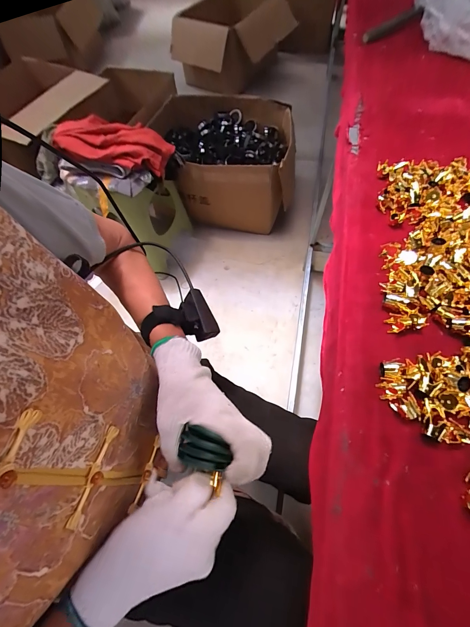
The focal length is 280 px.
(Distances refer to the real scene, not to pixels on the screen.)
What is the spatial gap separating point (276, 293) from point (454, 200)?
2.769 feet

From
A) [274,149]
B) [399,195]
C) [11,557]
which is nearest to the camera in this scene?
[11,557]

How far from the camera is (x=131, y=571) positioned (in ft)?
0.808

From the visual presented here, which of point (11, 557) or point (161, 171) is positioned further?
point (161, 171)

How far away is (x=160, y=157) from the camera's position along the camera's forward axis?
1012 millimetres

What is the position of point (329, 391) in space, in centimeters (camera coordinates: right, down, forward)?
(13.4, 11.1, 39.6)

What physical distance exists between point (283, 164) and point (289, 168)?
0.141 ft

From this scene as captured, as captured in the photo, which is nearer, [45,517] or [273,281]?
[45,517]

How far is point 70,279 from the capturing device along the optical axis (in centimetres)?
23.3

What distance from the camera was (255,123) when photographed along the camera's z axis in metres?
1.382

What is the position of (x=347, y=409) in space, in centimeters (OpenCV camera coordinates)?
(14.8, 12.6, 36.9)

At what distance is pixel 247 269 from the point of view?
137.3cm

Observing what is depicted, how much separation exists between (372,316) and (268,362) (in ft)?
2.517

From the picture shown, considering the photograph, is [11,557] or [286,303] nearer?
[11,557]

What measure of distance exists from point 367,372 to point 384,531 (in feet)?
0.577

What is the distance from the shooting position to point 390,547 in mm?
297

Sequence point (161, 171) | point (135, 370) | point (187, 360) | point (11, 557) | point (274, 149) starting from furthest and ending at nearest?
point (274, 149) → point (161, 171) → point (187, 360) → point (135, 370) → point (11, 557)

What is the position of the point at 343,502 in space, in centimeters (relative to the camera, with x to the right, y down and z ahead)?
(12.6, 21.9, 32.5)

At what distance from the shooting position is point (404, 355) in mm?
381

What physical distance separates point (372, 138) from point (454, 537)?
700 millimetres

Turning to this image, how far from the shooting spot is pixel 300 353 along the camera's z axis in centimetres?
117.5

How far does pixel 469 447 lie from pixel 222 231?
4.407 ft

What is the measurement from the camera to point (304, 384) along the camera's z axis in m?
1.147
